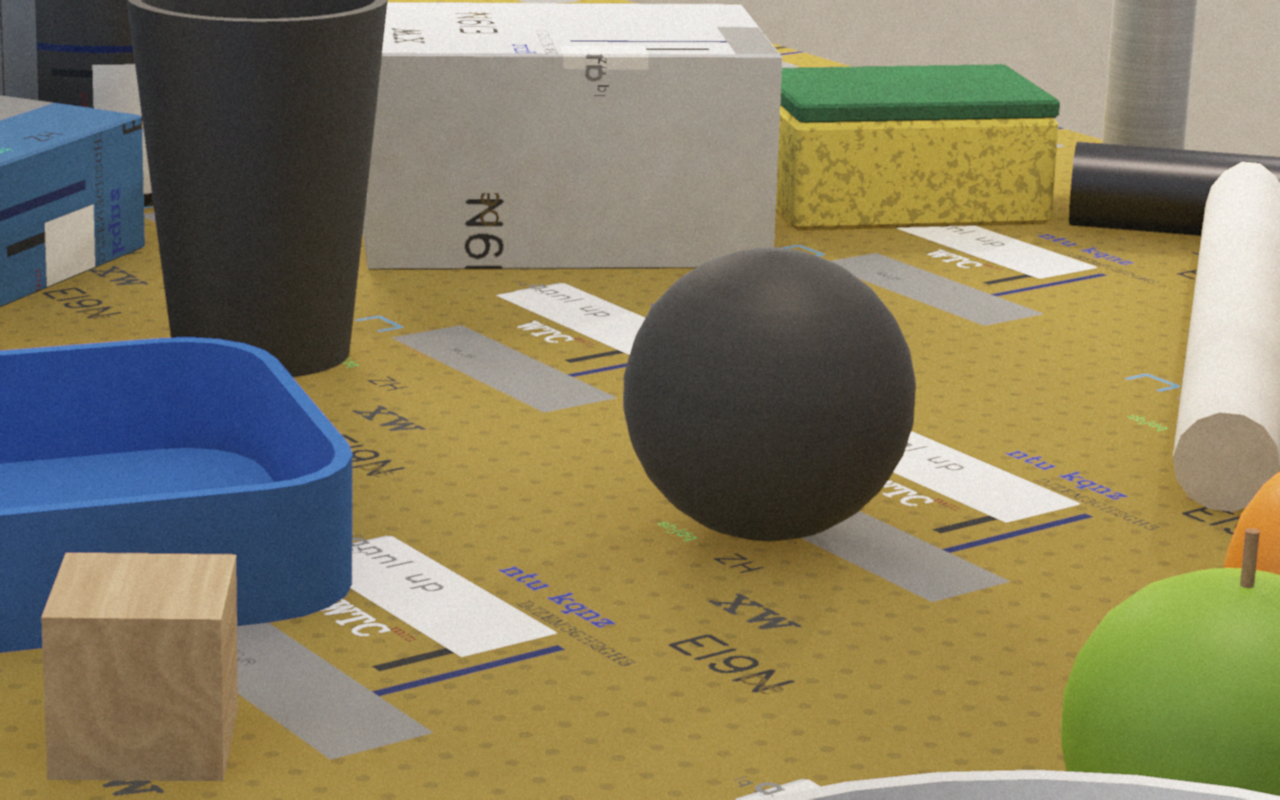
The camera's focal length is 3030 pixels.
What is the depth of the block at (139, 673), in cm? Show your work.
Physical size ~ 4.5 cm
Edges: (139, 554), (139, 780)
Size in pixels = 780 - 554 = 226 px
Depth = focal length * physical size / size in pixels = 3030 * 4.5 / 226 = 60.3 cm
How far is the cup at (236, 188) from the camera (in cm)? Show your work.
Physical size ~ 5.6 cm
Edges: (151, 188), (367, 188)
Size in pixels = 367 - 151 = 216 px
Depth = focal length * physical size / size in pixels = 3030 * 5.6 / 216 = 78.6 cm
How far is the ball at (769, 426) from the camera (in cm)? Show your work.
Physical size ~ 6.5 cm
Edges: (769, 247), (769, 540)
Size in pixels = 540 - 247 = 293 px
Depth = focal length * physical size / size in pixels = 3030 * 6.5 / 293 = 67.2 cm
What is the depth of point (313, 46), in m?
0.766
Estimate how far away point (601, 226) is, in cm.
90.4
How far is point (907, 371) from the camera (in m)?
0.679
